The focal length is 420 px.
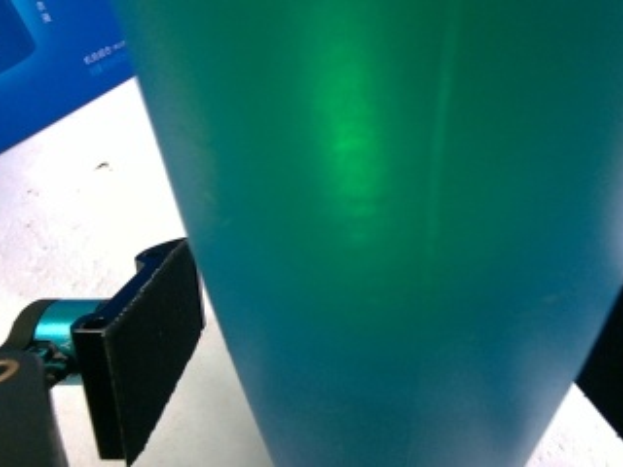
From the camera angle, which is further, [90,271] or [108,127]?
[108,127]

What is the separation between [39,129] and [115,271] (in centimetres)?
17.7

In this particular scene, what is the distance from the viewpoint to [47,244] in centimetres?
21.5

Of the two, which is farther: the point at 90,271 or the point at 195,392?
the point at 90,271

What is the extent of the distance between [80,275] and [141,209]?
0.048 m

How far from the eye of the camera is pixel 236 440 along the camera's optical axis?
13.7 centimetres

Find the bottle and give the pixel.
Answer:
(415, 195)

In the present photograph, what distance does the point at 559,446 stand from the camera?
0.418 ft

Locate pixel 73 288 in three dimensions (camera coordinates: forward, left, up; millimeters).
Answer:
(191, 107, -25)

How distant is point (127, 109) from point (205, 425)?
256mm

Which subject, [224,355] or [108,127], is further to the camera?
[108,127]

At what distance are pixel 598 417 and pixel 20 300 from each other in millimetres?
230

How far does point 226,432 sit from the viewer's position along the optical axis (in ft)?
0.458

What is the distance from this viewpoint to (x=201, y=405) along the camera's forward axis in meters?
0.147

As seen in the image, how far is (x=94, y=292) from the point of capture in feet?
0.619

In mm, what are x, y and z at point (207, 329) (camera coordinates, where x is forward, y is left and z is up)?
(170, 42, -38)

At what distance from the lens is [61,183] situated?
254 mm

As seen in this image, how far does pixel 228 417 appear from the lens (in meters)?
0.143
